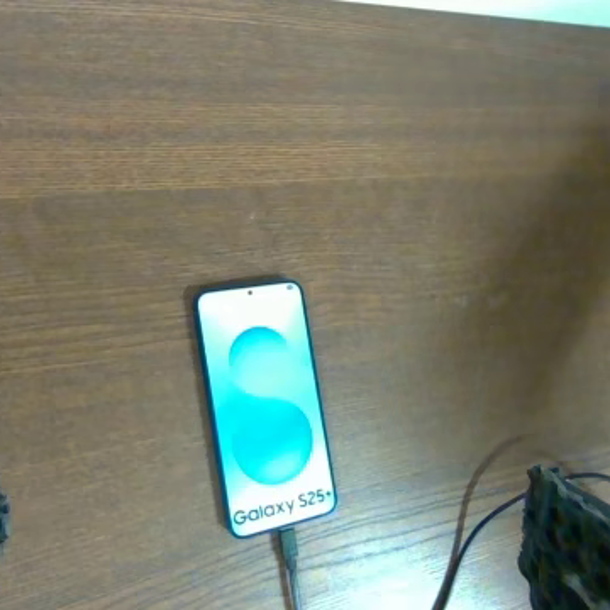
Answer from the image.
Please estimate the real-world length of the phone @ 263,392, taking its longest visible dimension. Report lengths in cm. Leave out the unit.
15.8
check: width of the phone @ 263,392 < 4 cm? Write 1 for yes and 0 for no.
0
